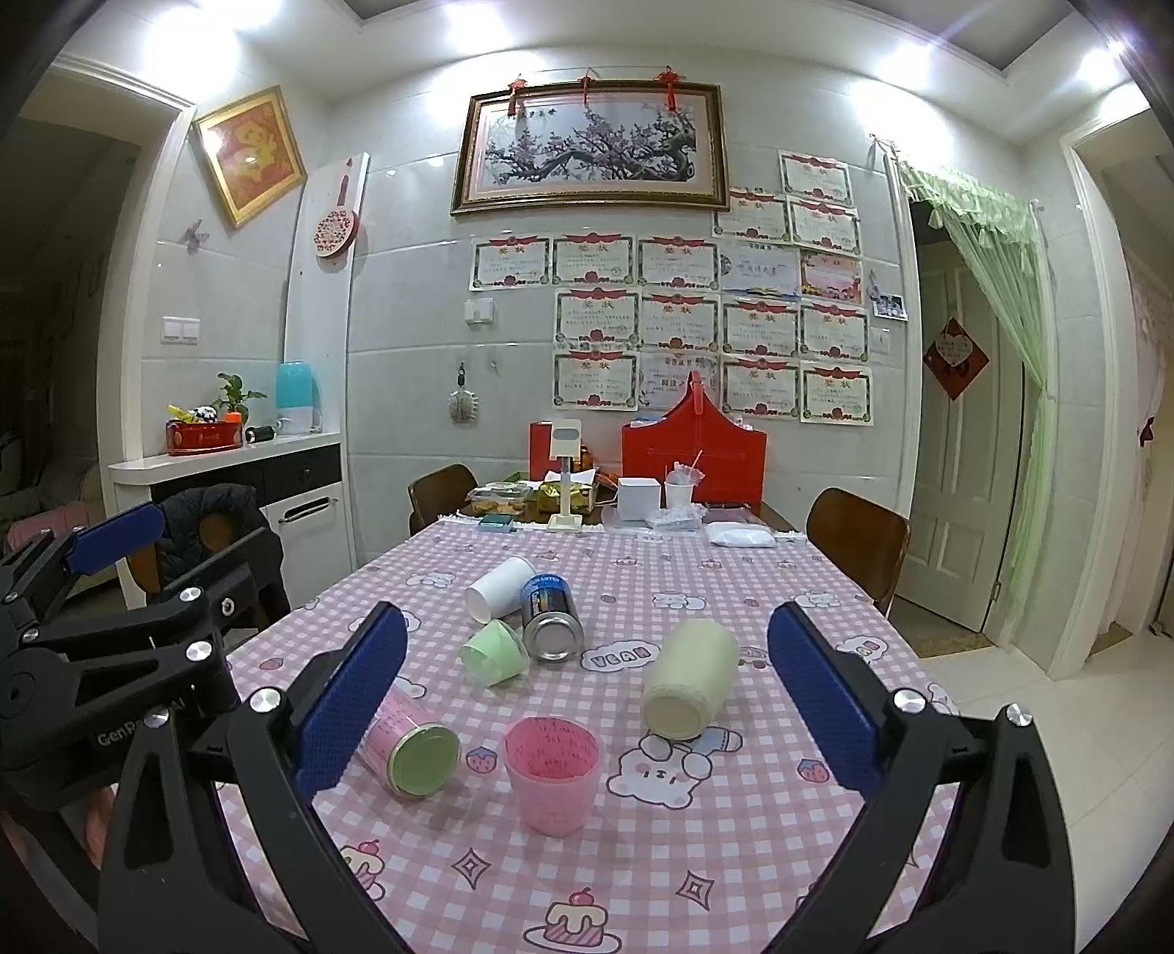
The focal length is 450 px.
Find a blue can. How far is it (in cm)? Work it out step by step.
Pixel: (552, 630)
Edges: (522, 620), (577, 617)
Size in the image = sqrt((577 - 522)**2 + (620 - 617)**2) = 55 px
Actual size ~ 5.8 cm
Depth = focal length * actual size / size in the image = 450 * 5.8 / 55 = 47.5 cm
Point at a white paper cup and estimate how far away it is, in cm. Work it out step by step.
Pixel: (495, 594)
Edges: (469, 612), (534, 568)
Size in the image = sqrt((534 - 469)**2 + (612 - 568)**2) = 78 px
Actual size ~ 10.3 cm
Depth = focal length * actual size / size in the image = 450 * 10.3 / 78 = 59.4 cm
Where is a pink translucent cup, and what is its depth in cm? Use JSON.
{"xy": [552, 756], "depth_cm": 28.8}
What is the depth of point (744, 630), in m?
0.534
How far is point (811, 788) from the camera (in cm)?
26.0
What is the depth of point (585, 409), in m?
1.449
